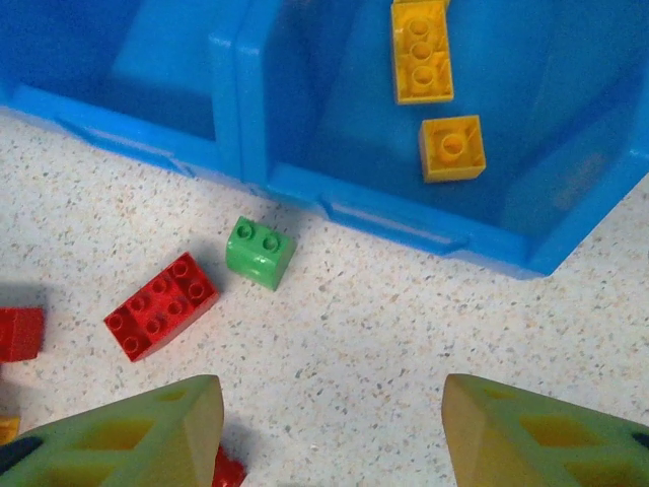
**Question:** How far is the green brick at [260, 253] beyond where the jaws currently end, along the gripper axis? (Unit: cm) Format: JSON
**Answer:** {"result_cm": 12.6}

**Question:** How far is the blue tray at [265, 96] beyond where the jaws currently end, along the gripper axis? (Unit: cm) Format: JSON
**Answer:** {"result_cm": 10.4}

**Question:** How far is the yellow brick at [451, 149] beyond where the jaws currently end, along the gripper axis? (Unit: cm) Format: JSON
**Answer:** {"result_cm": 16.4}

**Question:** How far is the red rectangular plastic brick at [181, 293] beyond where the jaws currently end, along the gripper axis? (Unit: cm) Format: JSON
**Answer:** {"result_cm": 12.5}

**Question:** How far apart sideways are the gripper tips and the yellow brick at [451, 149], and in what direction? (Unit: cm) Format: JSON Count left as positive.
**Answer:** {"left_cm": -7.1}

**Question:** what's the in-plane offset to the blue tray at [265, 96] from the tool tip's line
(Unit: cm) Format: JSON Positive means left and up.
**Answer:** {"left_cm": 2.7, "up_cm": 5.6}

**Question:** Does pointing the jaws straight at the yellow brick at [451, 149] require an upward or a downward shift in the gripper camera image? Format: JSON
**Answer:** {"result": "up"}

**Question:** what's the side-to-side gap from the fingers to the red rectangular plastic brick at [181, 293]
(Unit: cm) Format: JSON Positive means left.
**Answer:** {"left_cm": 8.6}

